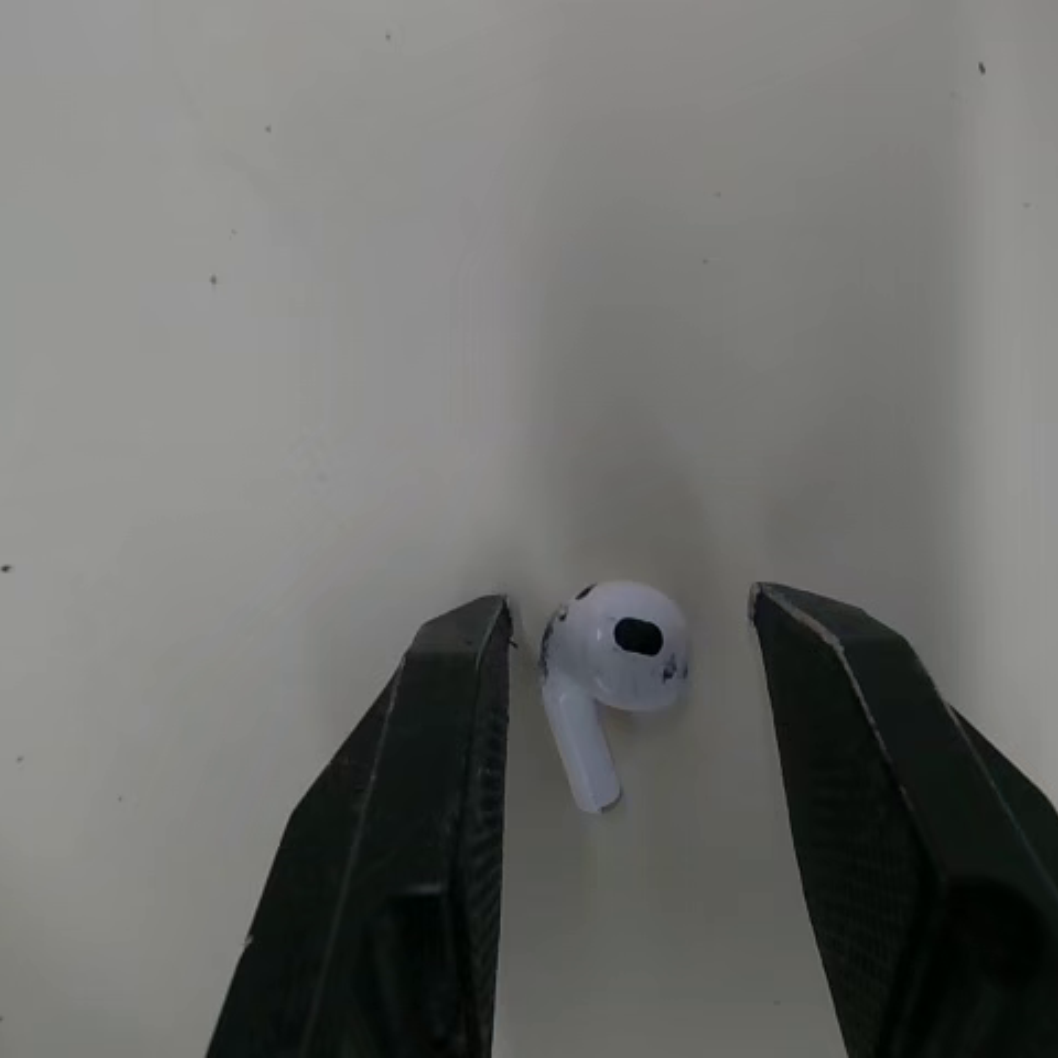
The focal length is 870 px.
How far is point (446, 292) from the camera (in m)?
0.098
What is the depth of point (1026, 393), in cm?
10.6
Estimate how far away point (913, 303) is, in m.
0.104
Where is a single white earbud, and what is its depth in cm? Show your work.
Location: (618, 649)
Edges: (543, 697), (679, 697)
Size in pixels = 679 - 543 = 136 px
Actual size ≈ 1.6 cm
Distance from the camera = focal length × actual size / size in pixels = 870 × 1.6 / 136 = 10.2 cm
